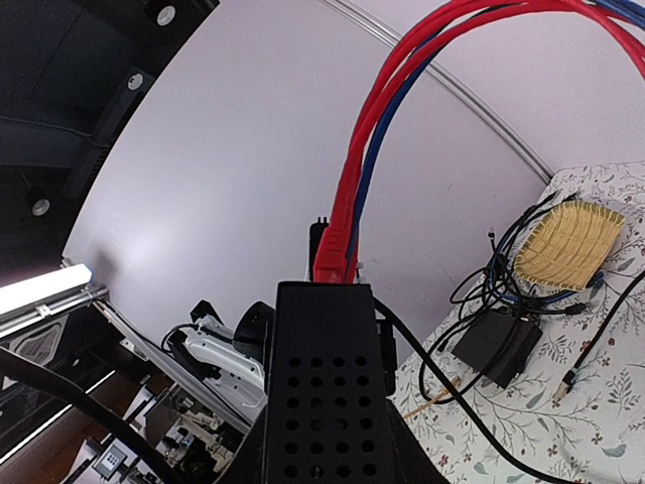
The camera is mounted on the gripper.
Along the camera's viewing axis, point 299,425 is 6 centimeters out.
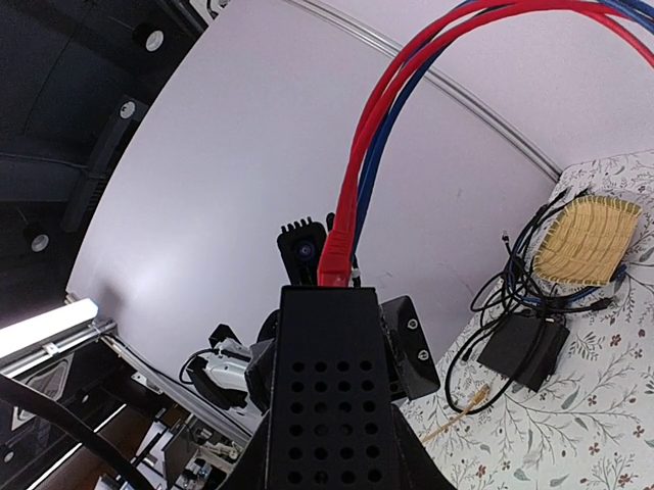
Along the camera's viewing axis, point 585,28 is 31 centimeters out.
